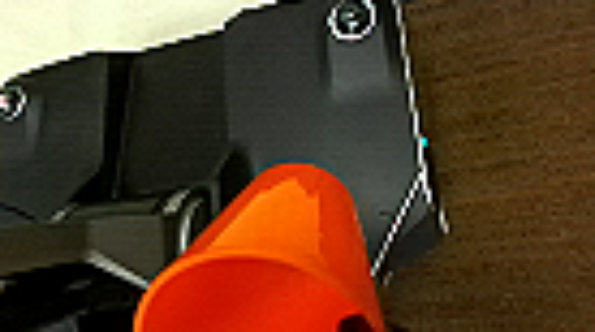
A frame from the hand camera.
the depth at the spot at pixel 234,122? Reply in plain English.
Answer:
I'd estimate 19.1 inches.
Give the depth of the spot at pixel 148,118 relative to the camera. Reply in plain English.
Answer:
22.9 inches or so.
For the log: distance between the spot at pixel 40,140 and the spot at pixel 148,118? Reply in plain English.
Answer:
About 6.6 inches, straight-line.
Figure out whether the spot at pixel 381,153 or the spot at pixel 40,178 is nearer the camera. Reply in plain English.
Answer:
It's the spot at pixel 381,153.
Quick check: how far is the spot at pixel 334,321 from the spot at pixel 234,122? Reply in plain English.
Answer:
I get 13.8 inches.
Could you estimate how far the spot at pixel 40,140 is from the camera? Reply in plain English.
Answer:
The spot at pixel 40,140 sits about 23.4 inches away.
Estimate how far from the lens the spot at pixel 334,321 is. Reply in plain English.
Answer:
I'd say 6.7 inches.
